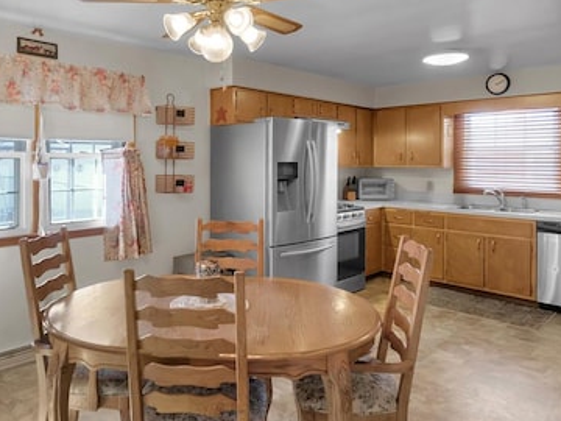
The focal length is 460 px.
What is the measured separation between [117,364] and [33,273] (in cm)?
70

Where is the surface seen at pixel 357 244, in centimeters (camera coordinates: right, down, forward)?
(79, 33, 510)

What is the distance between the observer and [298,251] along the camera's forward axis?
13.6 feet

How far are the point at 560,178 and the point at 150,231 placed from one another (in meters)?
4.13

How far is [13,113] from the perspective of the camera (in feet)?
9.58

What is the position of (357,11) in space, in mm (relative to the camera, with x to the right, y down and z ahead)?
(474, -1261, 2908)

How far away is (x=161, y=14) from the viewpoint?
2801 mm

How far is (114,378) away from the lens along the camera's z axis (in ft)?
6.36

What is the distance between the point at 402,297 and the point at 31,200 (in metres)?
2.54

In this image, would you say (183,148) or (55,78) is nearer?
(55,78)

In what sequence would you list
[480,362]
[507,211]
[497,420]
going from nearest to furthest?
[497,420]
[480,362]
[507,211]

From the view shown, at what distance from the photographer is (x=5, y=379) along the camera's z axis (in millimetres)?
2859

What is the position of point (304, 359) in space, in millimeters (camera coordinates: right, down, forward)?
(69, 488, 1605)

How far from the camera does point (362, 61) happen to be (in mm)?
4416

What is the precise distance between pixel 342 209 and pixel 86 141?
9.35ft

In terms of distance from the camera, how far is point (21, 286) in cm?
309

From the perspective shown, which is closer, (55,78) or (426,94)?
(55,78)

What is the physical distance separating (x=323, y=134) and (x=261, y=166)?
31.4 inches

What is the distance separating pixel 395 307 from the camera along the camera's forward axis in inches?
86.5

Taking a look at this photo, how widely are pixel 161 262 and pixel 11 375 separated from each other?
1.39 metres

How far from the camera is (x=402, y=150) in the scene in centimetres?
584

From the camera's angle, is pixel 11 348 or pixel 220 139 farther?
pixel 220 139

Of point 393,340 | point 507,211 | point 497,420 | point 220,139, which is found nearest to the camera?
point 393,340
